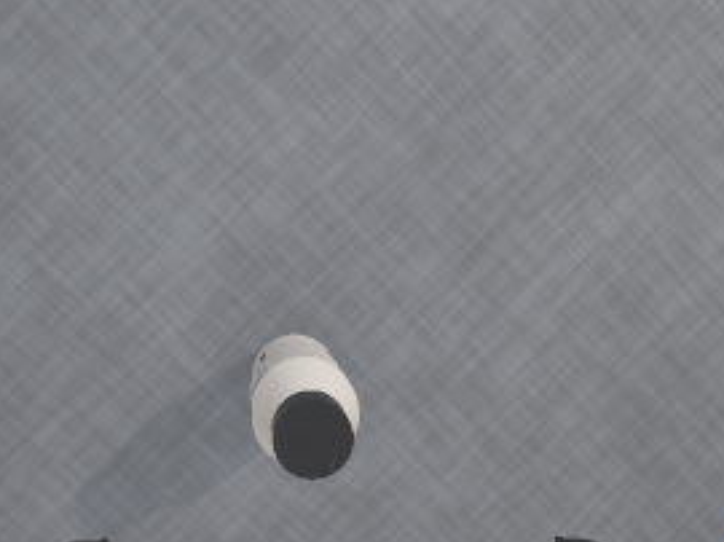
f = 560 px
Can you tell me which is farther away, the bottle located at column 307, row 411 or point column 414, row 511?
point column 414, row 511
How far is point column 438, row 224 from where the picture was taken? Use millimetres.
around 305 millimetres
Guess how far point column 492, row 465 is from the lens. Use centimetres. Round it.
around 32 centimetres
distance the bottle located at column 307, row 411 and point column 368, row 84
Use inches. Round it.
around 7 inches
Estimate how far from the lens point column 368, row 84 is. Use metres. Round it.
around 0.29 metres
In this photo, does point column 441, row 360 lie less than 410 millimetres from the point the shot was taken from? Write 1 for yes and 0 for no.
1
